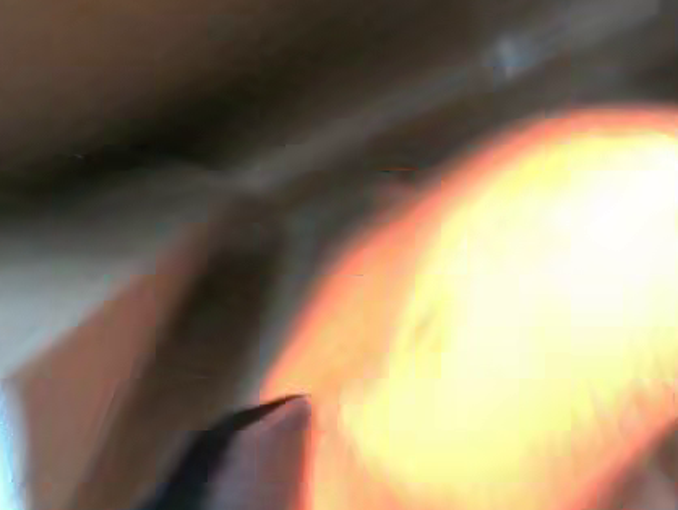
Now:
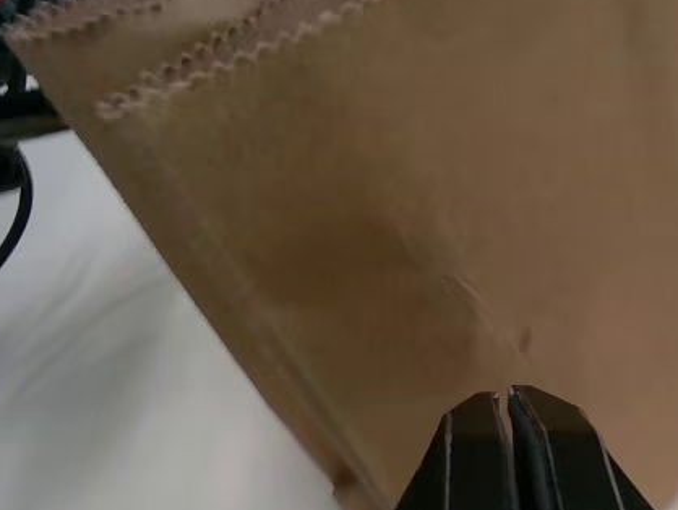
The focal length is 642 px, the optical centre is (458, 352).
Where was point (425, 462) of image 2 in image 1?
on the gripper
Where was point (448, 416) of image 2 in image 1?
on the gripper
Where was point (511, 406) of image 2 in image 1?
on the gripper
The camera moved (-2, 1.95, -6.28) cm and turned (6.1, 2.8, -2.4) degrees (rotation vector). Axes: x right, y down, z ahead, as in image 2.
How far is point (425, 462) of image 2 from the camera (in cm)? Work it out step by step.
Match in image 1: it moves with the camera, so can't triangulate
Estimated depth ≈ 7.4 cm
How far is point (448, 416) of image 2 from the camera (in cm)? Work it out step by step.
Match in image 1: it moves with the camera, so can't triangulate
Estimated depth ≈ 8.0 cm
